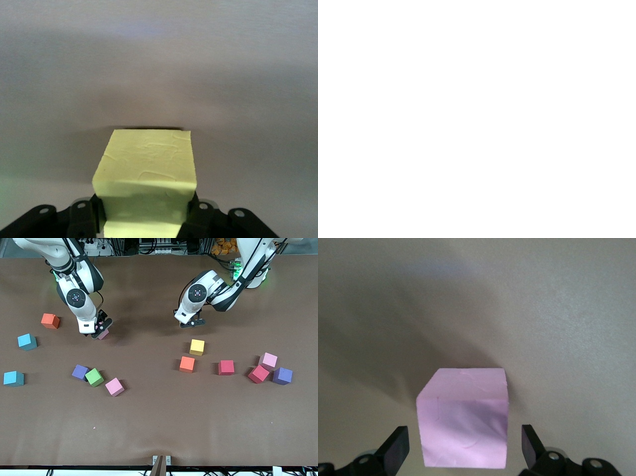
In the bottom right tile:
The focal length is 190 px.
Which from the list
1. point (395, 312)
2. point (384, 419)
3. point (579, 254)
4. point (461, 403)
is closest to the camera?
point (461, 403)

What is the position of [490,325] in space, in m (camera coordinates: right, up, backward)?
(0.010, 0.028, -0.168)

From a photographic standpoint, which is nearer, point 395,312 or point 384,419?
point 395,312

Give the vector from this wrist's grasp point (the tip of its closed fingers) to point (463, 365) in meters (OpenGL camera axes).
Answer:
(-0.003, 0.052, -0.016)

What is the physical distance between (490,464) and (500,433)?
2.7 centimetres

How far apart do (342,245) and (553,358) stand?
203 millimetres

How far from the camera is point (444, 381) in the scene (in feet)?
0.49

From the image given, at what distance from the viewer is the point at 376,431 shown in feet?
0.68

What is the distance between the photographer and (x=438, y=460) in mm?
135

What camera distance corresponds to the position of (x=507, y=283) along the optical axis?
157 millimetres

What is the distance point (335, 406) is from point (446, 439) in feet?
0.48

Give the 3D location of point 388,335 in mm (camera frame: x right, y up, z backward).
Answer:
(-82, 20, -176)

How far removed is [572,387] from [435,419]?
12.9 cm

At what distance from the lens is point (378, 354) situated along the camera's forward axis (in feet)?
0.60

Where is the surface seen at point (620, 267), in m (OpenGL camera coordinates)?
(0.110, 0.071, -0.149)

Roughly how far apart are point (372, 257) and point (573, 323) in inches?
6.96

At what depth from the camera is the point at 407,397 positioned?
7.60 inches

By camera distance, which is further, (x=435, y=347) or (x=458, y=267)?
(x=435, y=347)

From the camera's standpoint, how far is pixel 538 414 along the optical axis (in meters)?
0.19

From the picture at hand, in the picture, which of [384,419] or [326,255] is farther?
[384,419]

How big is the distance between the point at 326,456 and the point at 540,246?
0.31m

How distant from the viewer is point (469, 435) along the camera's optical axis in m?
0.13

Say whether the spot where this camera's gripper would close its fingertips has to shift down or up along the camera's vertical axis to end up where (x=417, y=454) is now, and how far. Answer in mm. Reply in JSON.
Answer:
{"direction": "down", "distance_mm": 48}

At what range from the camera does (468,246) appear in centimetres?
15.1

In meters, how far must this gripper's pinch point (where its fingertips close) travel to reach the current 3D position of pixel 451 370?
0.05

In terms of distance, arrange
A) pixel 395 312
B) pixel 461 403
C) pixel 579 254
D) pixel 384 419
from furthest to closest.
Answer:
pixel 384 419, pixel 395 312, pixel 579 254, pixel 461 403

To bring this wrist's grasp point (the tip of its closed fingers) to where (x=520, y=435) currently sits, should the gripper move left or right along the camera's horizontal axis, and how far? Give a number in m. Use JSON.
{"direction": "right", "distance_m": 0.054}
